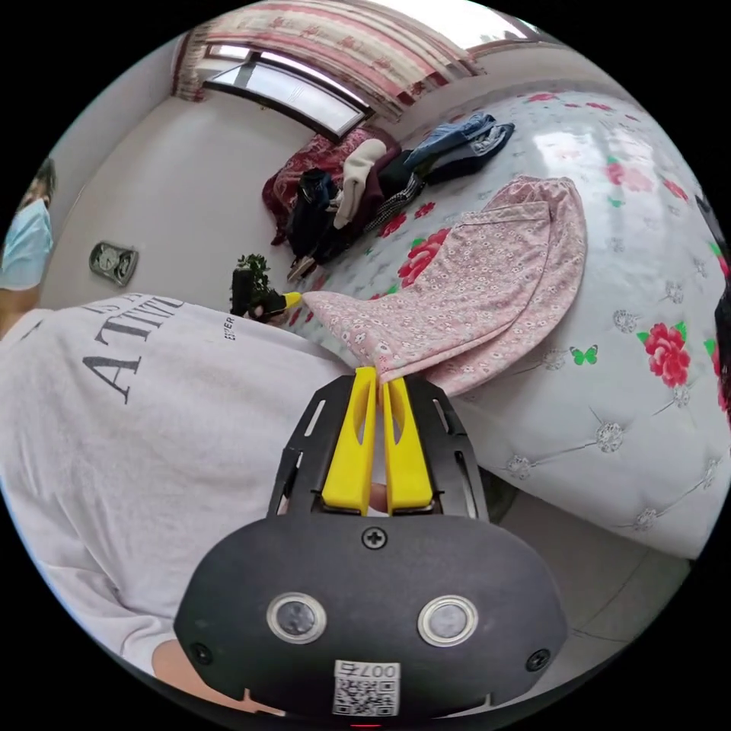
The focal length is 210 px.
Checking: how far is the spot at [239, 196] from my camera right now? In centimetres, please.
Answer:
119.4 centimetres
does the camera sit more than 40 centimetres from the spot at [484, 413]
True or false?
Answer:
false
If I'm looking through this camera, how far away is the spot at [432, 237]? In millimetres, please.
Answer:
469 millimetres
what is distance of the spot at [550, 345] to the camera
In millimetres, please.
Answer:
207 millimetres
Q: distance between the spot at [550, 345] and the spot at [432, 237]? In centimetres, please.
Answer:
40.9 centimetres
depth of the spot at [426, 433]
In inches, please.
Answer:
3.0 inches
